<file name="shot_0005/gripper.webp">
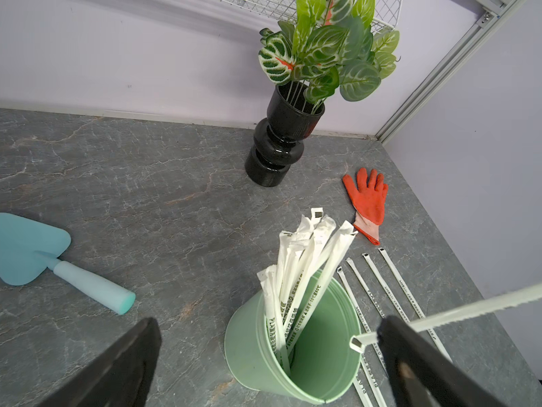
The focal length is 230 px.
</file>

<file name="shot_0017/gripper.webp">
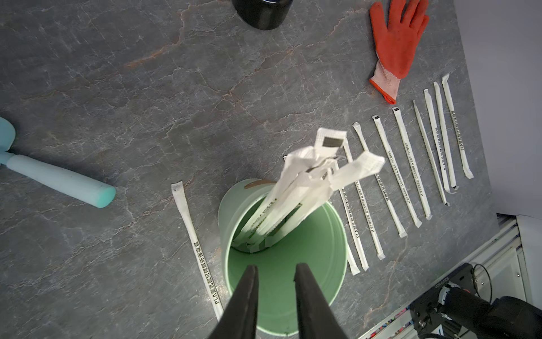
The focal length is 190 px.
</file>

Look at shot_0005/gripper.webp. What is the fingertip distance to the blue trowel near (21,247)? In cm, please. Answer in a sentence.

I'd put it at 35.8 cm.

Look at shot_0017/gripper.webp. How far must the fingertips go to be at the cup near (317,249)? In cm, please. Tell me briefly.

Roughly 11.6 cm.

